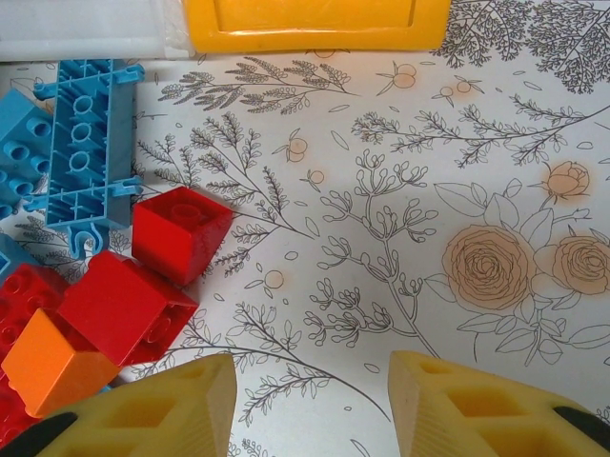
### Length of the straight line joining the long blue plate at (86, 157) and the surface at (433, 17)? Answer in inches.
About 6.9 inches

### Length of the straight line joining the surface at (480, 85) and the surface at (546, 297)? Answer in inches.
About 4.3 inches

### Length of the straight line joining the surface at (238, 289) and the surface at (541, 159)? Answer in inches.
About 6.2 inches

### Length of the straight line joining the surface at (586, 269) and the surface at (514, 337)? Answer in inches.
About 1.7 inches

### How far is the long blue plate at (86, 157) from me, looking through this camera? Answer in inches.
About 7.2 inches

